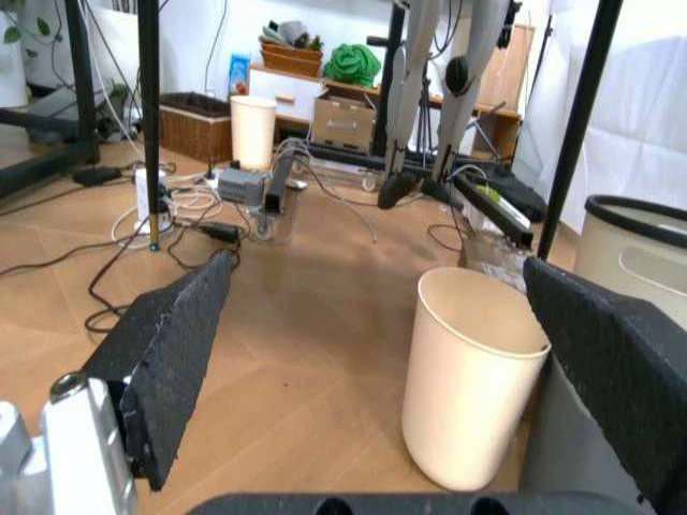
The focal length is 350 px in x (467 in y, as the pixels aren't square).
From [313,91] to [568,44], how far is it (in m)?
1.48

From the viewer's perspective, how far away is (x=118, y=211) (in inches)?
49.45

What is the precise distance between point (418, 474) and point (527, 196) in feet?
5.83

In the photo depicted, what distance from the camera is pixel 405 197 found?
197.0 cm

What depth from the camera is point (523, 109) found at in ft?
7.59

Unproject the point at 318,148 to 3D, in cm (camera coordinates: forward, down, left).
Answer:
(190.9, -45.0, 12.8)

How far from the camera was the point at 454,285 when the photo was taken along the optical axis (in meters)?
0.69

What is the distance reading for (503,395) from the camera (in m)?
0.52

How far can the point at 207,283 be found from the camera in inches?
4.16

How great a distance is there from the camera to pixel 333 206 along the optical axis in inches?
65.88

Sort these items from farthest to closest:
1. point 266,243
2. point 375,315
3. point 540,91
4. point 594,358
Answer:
point 540,91 > point 266,243 > point 375,315 > point 594,358

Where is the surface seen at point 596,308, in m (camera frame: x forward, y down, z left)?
(0.087, 0.010, -0.065)

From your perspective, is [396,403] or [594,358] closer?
[594,358]

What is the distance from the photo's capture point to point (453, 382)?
1.752ft

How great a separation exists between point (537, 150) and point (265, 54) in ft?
5.79

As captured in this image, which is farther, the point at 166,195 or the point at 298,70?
the point at 298,70

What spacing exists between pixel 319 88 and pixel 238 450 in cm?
191.2

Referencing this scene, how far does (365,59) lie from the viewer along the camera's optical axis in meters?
2.23

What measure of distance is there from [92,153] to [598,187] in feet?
7.72

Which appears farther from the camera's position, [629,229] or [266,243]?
[266,243]

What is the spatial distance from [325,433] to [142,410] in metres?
0.65

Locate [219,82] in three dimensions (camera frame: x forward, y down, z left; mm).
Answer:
(2489, -949, 880)

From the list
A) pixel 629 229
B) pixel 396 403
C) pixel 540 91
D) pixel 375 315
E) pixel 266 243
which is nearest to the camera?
pixel 629 229
